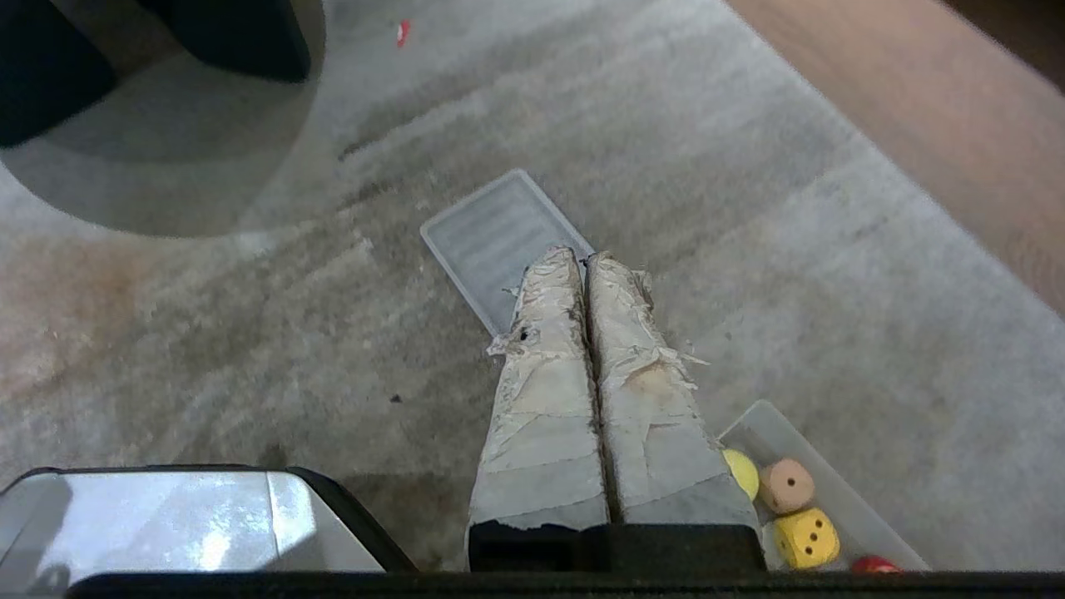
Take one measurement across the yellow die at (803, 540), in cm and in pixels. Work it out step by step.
Real span ≈ 5.8 cm
Edges: (780, 548), (835, 530)
Apparent span = √((835 - 780)² + (548 - 530)²) = 58 px
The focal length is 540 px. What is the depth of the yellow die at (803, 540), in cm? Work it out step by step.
Distance = focal length × real span / apparent span = 540 × 5.8 / 58 = 54.0 cm
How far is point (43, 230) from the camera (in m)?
0.828
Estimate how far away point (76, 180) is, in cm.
86.5
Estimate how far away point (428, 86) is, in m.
0.892
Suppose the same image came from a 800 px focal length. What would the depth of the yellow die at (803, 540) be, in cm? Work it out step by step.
Distance = focal length × real span / apparent span = 800 × 5.8 / 58 = 80.0 cm
